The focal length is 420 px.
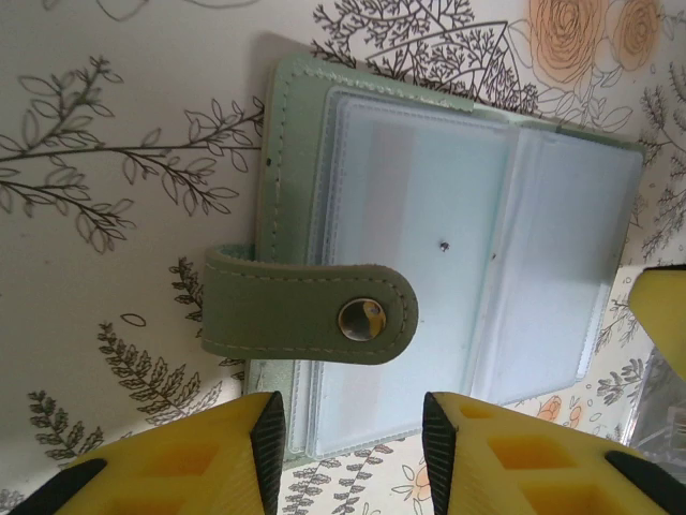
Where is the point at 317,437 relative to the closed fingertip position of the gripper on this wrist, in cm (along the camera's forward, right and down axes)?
(2.4, -1.0, 1.6)

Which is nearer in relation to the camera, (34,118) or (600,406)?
(34,118)

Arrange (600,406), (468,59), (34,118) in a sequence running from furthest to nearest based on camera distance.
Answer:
(600,406) > (468,59) > (34,118)

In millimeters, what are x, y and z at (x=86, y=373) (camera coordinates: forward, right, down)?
(86, -54, 24)

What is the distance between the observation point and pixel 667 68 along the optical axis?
16.9 centimetres

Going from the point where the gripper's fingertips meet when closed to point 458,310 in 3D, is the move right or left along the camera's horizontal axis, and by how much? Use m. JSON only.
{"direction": "right", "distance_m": 0.033}

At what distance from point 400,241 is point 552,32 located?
86mm

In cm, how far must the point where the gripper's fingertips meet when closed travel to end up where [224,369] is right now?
3.4

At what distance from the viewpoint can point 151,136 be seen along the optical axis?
81 mm

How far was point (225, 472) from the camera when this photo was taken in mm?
60

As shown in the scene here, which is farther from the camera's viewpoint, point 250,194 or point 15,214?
point 250,194

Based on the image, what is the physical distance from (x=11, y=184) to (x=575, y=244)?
16.4 cm

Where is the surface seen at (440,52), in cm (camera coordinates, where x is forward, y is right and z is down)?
(11.1, 2.5, -5.5)

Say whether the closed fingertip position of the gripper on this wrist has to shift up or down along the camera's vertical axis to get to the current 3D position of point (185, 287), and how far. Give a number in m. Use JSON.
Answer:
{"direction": "up", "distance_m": 0.028}

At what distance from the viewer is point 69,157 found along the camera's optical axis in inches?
2.97

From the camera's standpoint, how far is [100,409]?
89 mm

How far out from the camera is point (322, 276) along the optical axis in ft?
0.27

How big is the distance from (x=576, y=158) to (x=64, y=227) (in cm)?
14.9

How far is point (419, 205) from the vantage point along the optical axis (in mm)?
111

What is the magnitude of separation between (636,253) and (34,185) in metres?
0.23

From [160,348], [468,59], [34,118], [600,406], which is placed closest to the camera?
[34,118]

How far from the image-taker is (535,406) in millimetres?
184

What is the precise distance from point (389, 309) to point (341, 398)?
0.04 metres

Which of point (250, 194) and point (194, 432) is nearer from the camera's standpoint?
point (194, 432)

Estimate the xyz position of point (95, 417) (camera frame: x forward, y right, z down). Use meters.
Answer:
(0.089, -0.054, 0.035)

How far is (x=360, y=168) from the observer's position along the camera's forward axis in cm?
10.1

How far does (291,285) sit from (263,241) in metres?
0.02
